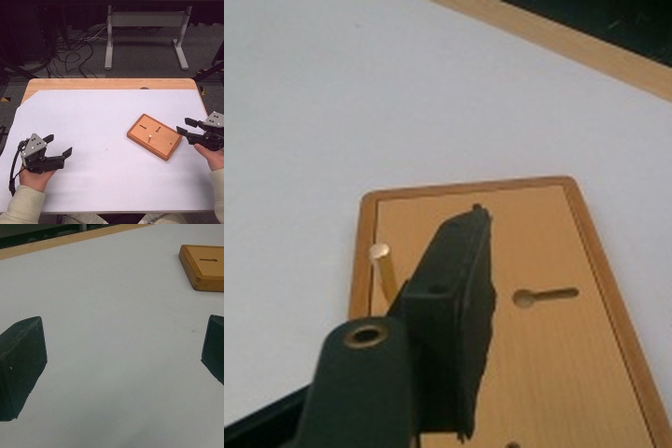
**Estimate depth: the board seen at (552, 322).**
Roughly 210 millimetres

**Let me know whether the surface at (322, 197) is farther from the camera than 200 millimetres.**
Yes

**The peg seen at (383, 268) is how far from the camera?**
Roughly 202 millimetres

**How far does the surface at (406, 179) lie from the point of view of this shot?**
Roughly 324 millimetres

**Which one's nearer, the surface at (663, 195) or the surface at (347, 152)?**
The surface at (663, 195)

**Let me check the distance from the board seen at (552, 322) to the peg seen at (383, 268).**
Roughly 75 millimetres

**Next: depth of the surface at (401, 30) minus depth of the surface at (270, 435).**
Roughly 418 millimetres

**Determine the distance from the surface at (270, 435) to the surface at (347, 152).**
Roughly 294 millimetres

